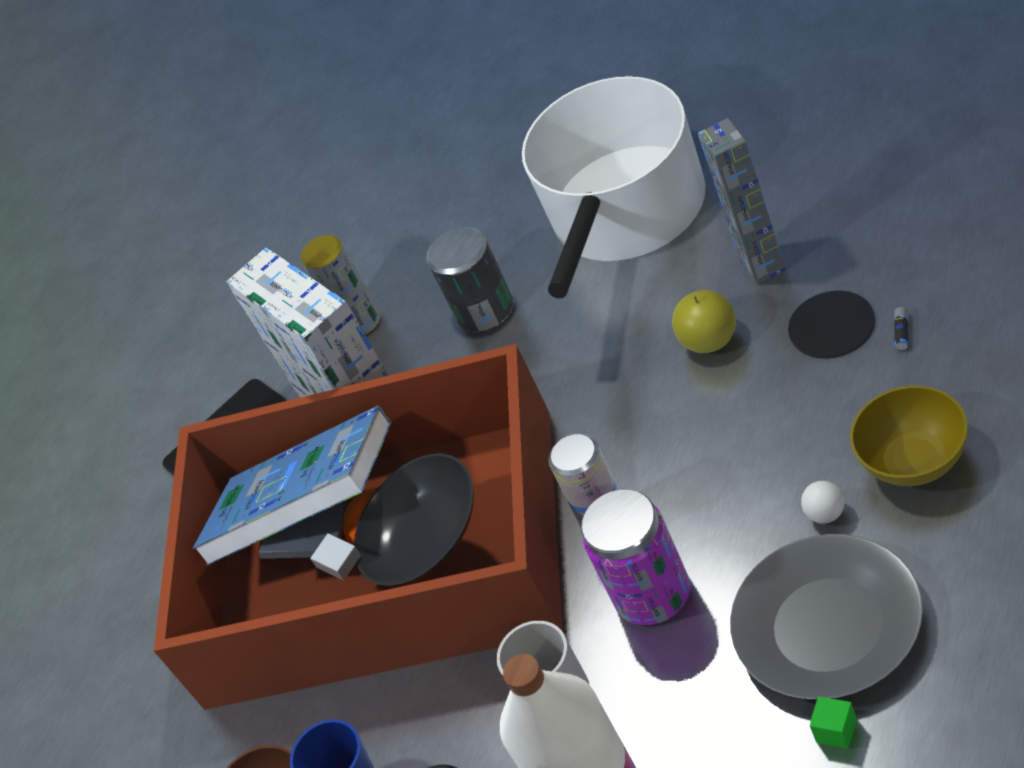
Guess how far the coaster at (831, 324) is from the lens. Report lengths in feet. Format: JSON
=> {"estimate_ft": 6.6}
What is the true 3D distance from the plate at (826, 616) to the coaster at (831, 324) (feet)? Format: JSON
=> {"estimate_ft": 1.2}
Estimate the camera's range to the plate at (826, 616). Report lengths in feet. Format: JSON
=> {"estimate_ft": 5.8}
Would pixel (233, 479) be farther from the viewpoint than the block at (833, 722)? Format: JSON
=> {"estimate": true}
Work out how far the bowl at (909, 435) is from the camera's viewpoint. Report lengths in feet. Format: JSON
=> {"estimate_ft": 6.2}
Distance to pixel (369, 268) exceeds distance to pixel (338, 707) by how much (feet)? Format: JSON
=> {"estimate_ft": 1.4}
